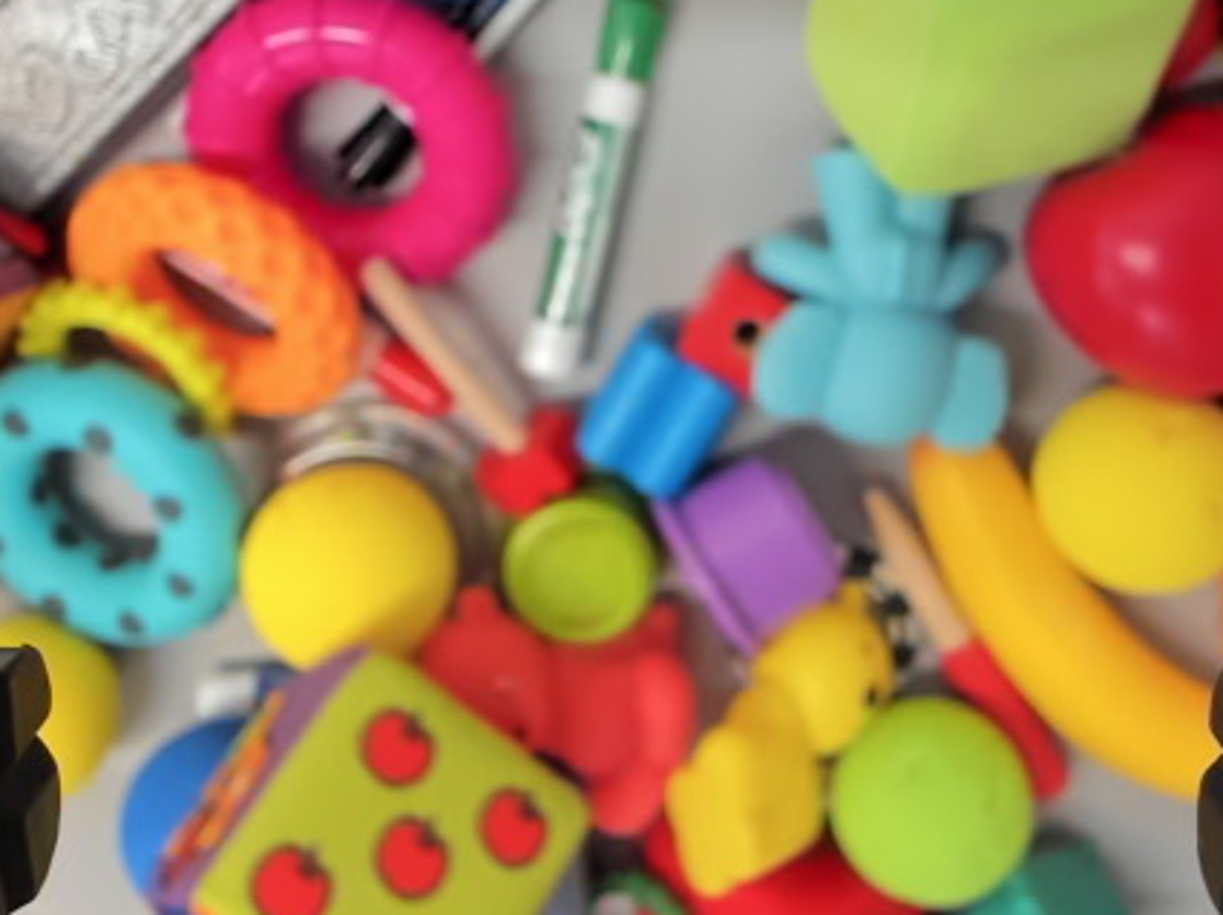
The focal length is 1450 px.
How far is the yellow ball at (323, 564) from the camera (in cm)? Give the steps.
Real size: about 6.3 cm
Edge pixels: (240, 574), (457, 548)
Size in pixels = sqrt((457 - 240)^2 + (574 - 548)^2) = 219 px
Distance from the camera = focal length * real size / size in pixels = 1450 * 6.3 / 219 = 41.7 cm
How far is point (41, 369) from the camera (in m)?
0.428
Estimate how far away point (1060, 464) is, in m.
0.429
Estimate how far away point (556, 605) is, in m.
0.441
